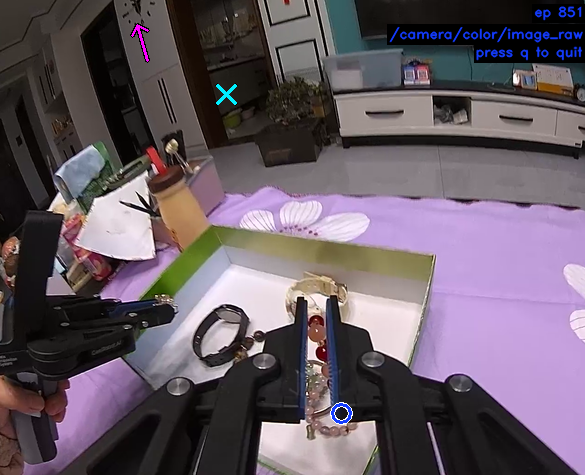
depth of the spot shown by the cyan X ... 2.89m
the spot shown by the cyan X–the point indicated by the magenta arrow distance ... 1.38m
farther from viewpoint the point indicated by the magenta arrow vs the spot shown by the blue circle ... the point indicated by the magenta arrow
